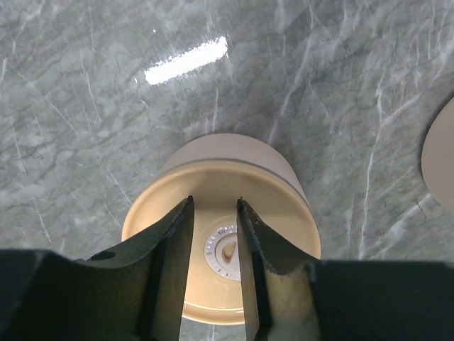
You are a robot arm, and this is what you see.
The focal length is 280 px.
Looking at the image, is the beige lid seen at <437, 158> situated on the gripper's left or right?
right
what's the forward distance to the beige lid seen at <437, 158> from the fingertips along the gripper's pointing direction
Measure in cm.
~4.4cm
